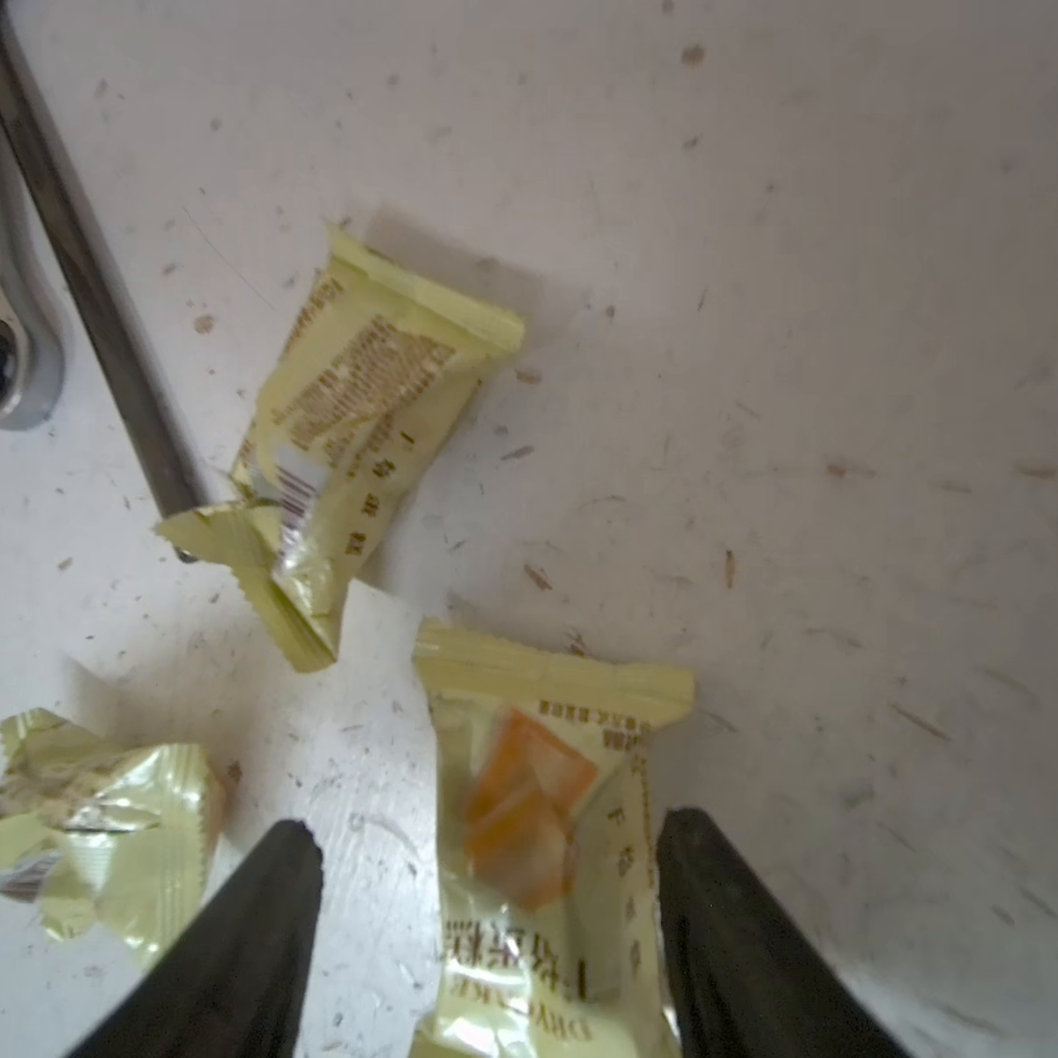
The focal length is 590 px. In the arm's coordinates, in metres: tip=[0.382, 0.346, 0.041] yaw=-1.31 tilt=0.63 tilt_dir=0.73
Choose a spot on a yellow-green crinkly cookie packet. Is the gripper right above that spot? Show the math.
Yellow-green crinkly cookie packet: at (543, 823)
Going straight down, the gripper lands at: (483, 847)
Error right in the picture ≈ 0.010 m
Error up in the picture ≈ 0.003 m
Picture right, in the arm's axes = (cos(yaw), sin(yaw)) = (cos(-1.31), sin(-1.31)) = (0.258, -0.966)
Picture up, in the arm's axes = (-sin(yaw), cos(yaw)) = (0.966, 0.258)
Move = error right × picture right + error up × picture up = 0.010 × (0.258, -0.966) + 0.003 × (0.966, 0.258) = (0.005, -0.009) m
New position = tip + move = (0.382, 0.346) + (0.005, -0.009) = (0.387, 0.337) m
Distance to move = √(0.005² + (-0.009)²) = 0.010 m
Lined up (within 0.02 m)? 0.010 < 0.02, so yes
